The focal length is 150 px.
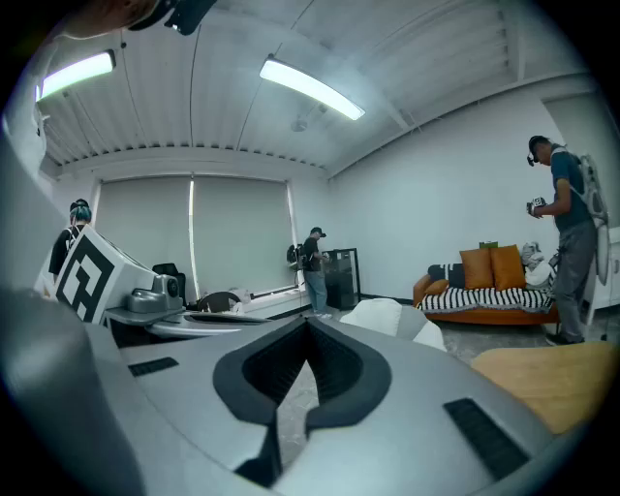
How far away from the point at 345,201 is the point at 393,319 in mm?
2470

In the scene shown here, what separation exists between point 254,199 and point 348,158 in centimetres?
197.5

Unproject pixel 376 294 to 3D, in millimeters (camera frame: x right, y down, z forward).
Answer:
(1265, 905, 2535)

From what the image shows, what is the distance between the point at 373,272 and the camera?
257.4 centimetres

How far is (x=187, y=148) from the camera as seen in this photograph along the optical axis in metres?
1.631

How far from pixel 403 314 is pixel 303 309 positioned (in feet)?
6.016

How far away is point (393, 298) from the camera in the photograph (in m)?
2.246

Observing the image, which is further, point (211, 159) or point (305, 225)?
point (305, 225)

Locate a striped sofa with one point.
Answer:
[479,300]

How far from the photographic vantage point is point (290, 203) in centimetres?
277.2

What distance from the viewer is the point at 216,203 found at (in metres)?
2.089

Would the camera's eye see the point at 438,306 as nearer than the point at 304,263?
Yes

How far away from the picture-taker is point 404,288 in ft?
6.861

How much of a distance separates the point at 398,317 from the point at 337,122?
8.437 ft

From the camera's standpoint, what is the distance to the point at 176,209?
175.7cm

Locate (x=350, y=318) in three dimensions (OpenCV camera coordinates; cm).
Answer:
(34.5, 60.7, 112.9)

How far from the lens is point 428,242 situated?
175.5 centimetres

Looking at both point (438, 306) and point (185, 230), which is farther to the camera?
point (185, 230)
